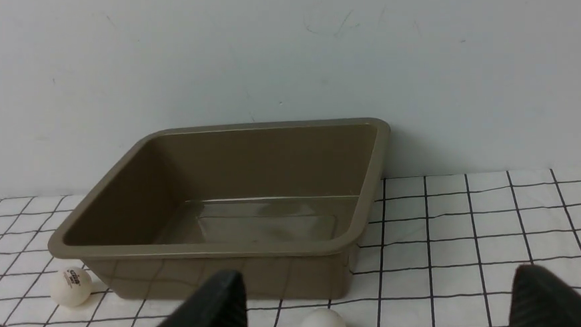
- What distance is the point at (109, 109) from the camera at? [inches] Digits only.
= 30.2
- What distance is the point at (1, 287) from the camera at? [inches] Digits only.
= 28.1
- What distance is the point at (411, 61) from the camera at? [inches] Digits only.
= 25.2
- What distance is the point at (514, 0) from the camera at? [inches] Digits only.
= 22.8
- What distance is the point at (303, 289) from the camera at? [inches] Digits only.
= 22.4
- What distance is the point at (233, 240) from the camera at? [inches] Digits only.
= 27.1
